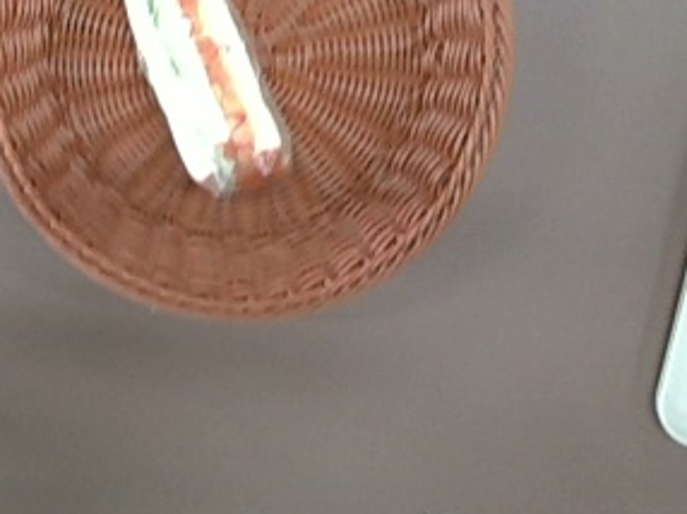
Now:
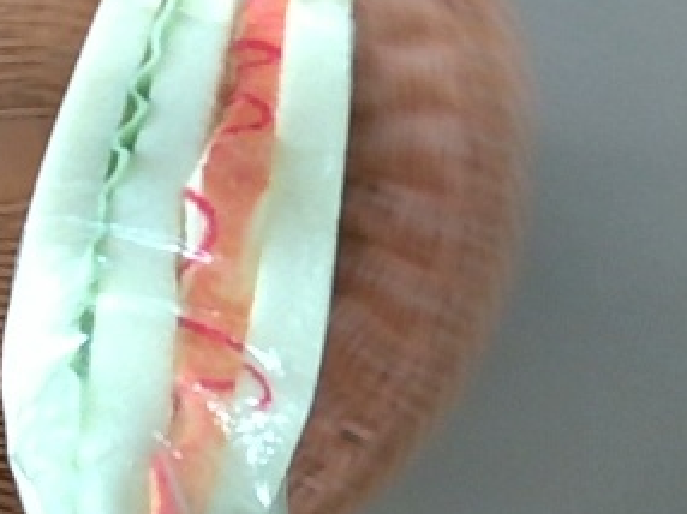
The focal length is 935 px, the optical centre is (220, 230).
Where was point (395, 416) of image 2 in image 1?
[468, 160]
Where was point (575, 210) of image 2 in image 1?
[545, 47]
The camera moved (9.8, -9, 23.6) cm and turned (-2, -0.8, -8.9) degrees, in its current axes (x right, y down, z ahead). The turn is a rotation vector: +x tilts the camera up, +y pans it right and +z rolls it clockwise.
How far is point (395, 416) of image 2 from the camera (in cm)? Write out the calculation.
Match in image 1: (468, 160)
Lens distortion: small
Without the rotation = (468, 160) rotated by (2, 0.8, 8.9) degrees = (493, 167)
Disparity in y = 167 - 416 = -249 px
Pixels from centre = 167 - 230 = -63 px
Depth = (focal length × move down - pixels from centre × move ahead) / disparity = (935 × (-9) - (-63) × 23.6) / (-249) = (-8415 - (-1486.8)) / (-249) = -6928.2 / (-249) = 27.8 cm
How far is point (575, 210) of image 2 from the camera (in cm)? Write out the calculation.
Match in image 1: (545, 47)
Lens distortion: small
Without the rotation = (545, 47) rotated by (2, 0.8, 8.9) degrees = (589, 66)
Disparity in y = 66 - 210 = -144 px
Pixels from centre = 66 - 230 = -164 px
Depth = (focal length × move down - pixels from centre × move ahead) / disparity = (935 × (-9) - (-164) × 23.6) / (-144) = (-8415 - (-3870.4)) / (-144) = -4544.6 / (-144) = 31.6 cm
